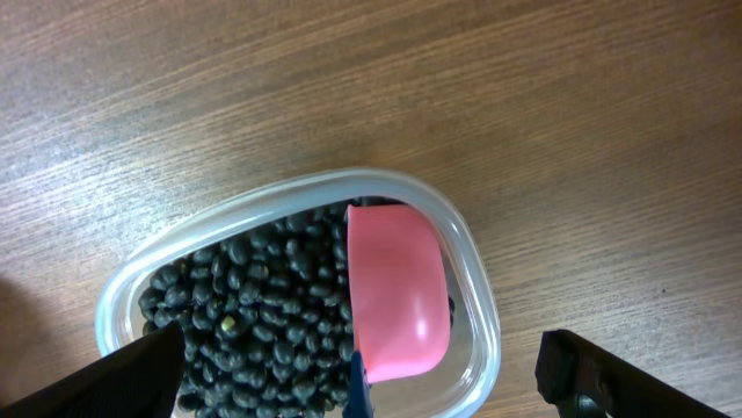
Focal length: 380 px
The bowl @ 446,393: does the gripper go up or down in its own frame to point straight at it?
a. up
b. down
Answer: b. down
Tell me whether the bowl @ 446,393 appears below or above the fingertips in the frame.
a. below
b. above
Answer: a. below
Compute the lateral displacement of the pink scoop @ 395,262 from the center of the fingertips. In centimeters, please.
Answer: Right 1.1 cm.
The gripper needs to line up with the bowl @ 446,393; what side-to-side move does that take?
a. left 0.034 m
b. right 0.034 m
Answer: b. right 0.034 m
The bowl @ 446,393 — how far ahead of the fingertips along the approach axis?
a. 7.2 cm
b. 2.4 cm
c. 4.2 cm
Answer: c. 4.2 cm
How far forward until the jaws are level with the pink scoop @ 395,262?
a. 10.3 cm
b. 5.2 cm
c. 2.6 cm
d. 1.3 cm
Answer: b. 5.2 cm
